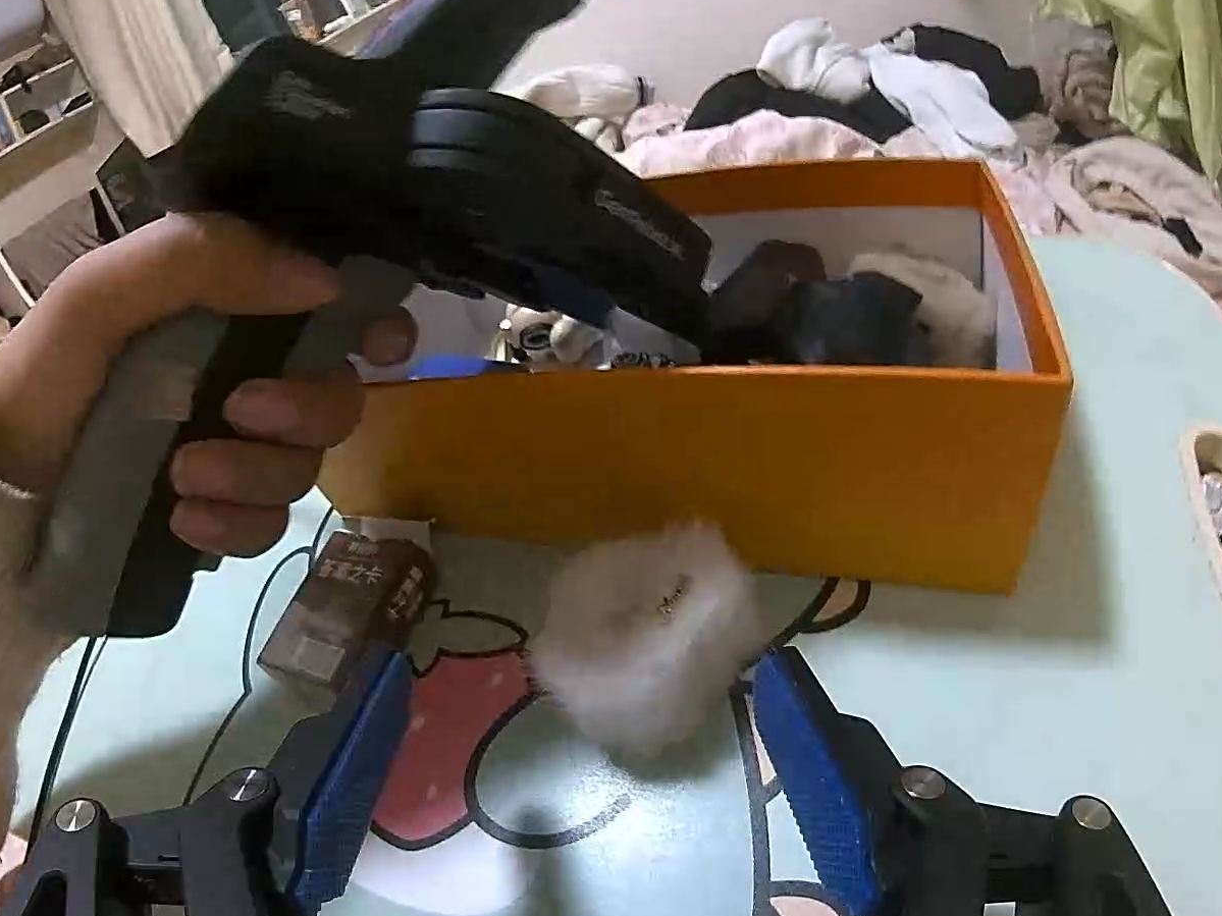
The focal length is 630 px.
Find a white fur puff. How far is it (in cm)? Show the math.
Location: (652, 626)
Edges: (561, 707), (735, 558)
Apparent size = sqrt((735 - 561)**2 + (707 - 558)**2) = 229 px
Actual size ~ 5.1 cm
Distance from the camera = focal length * actual size / apparent size = 630 * 5.1 / 229 = 14.0 cm
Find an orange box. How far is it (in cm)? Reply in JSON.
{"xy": [901, 474], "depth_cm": 11.7}
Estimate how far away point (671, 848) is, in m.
0.122
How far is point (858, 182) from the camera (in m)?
0.186
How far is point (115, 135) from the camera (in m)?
1.532
